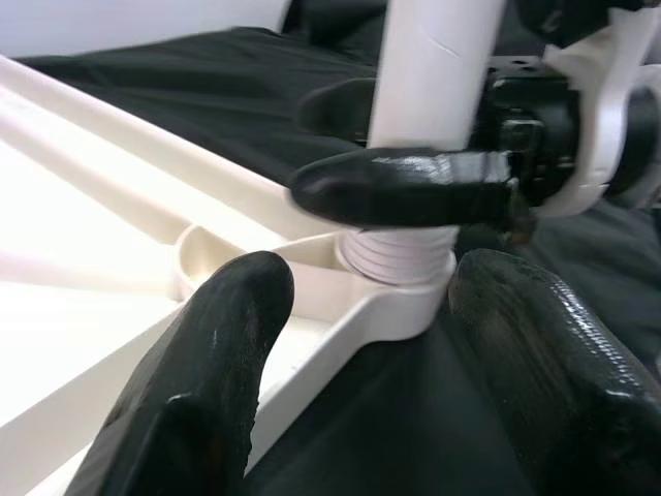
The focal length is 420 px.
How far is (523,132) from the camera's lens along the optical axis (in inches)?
5.44

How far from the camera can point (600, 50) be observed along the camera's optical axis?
5.16 inches

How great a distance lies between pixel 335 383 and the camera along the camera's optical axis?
0.621 feet

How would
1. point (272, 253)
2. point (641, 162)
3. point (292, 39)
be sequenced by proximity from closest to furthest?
1. point (272, 253)
2. point (641, 162)
3. point (292, 39)

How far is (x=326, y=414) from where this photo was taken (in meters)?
0.176

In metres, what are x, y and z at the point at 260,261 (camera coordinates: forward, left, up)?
(0.091, 0.016, -0.003)

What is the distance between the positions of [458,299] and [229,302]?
5.4 cm

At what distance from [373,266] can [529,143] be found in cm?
8.4

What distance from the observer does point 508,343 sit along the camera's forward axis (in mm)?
74

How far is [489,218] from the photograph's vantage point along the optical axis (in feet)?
0.447

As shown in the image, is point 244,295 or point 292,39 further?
point 292,39

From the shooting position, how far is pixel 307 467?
15.7cm

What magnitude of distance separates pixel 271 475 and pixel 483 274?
0.116 metres

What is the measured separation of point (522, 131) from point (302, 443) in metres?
0.141

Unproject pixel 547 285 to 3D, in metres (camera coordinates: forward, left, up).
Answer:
(0.073, -0.037, -0.007)

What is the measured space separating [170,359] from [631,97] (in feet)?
0.544

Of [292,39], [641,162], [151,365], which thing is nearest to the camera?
[151,365]

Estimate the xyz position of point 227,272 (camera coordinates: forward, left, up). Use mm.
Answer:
(84, 22, -5)

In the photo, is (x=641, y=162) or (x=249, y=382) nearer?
(x=249, y=382)

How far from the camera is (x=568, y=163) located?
14.3cm

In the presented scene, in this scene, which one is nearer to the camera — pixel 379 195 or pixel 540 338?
pixel 540 338

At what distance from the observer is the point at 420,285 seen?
196mm

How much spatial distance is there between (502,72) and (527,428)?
0.126 metres
